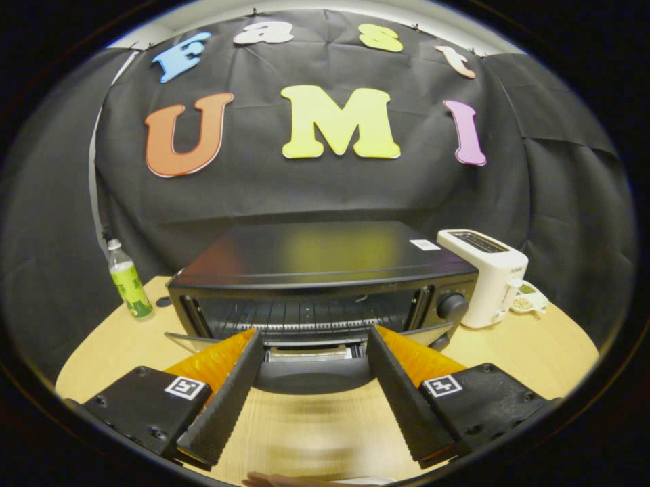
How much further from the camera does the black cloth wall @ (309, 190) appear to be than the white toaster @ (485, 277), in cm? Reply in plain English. 27.9 centimeters.
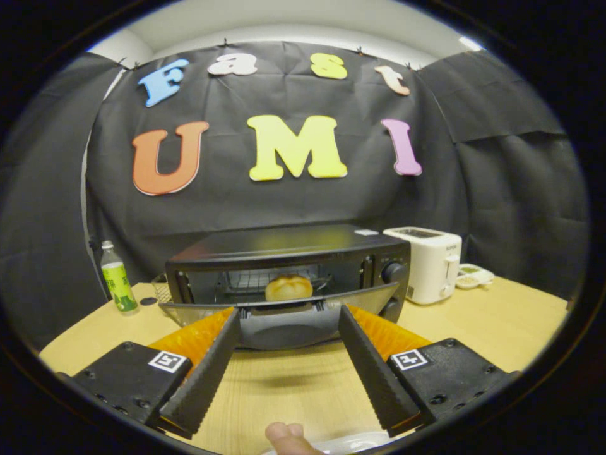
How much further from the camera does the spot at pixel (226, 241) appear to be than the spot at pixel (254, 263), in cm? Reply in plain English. 10.8 centimeters.
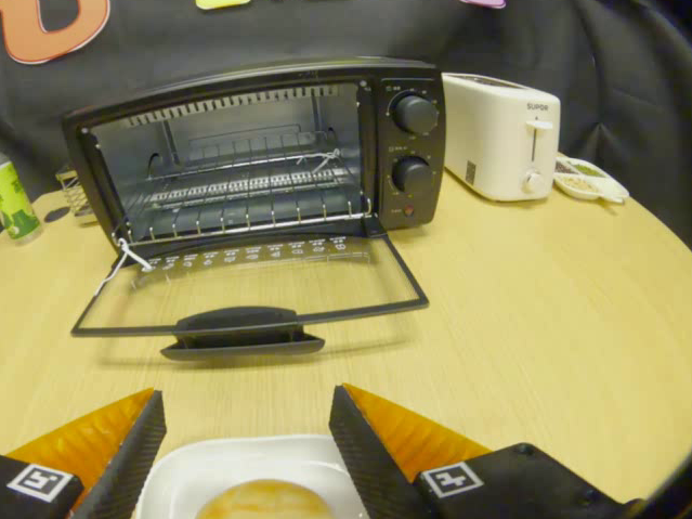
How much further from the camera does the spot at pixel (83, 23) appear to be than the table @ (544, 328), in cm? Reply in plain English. 13.2 centimeters.
